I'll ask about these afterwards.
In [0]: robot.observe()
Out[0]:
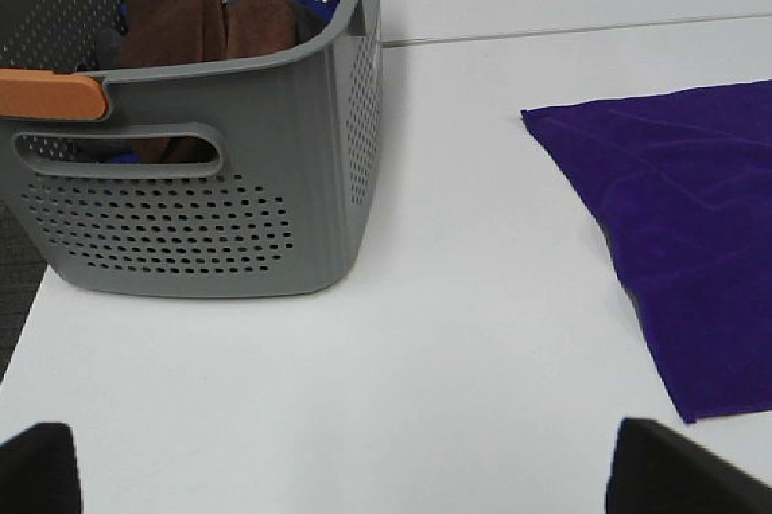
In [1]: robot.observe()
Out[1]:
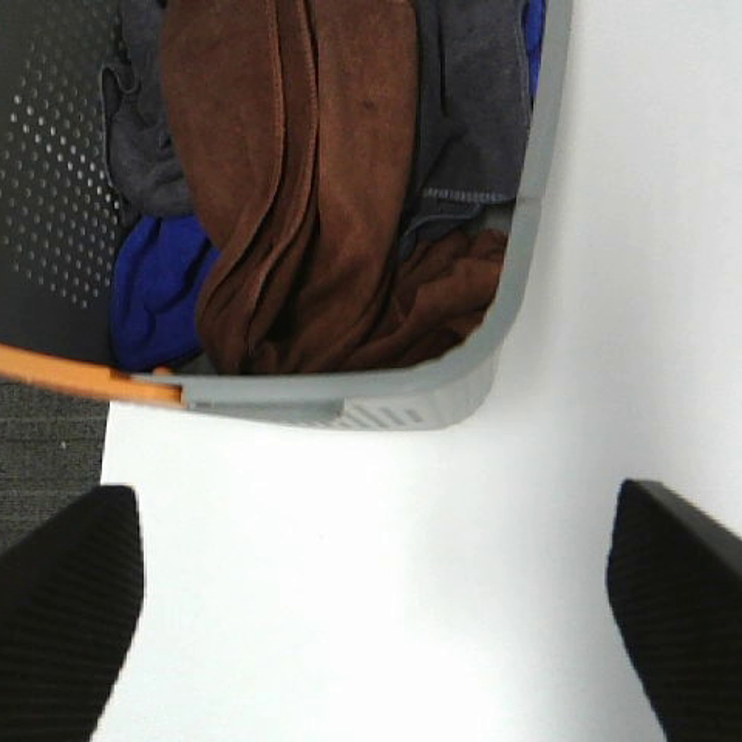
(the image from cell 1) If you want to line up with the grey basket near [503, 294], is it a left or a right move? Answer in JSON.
{"value": "right"}
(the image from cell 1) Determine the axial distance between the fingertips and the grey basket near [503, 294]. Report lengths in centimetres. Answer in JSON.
{"value_cm": 15.5}
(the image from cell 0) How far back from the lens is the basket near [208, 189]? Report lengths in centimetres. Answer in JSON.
{"value_cm": 39.9}
